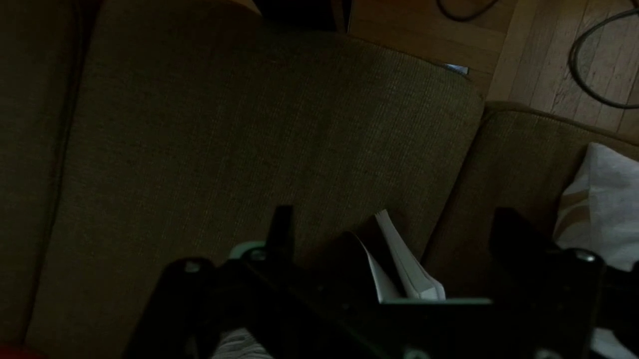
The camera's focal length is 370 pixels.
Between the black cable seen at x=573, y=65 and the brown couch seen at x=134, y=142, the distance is 909mm.
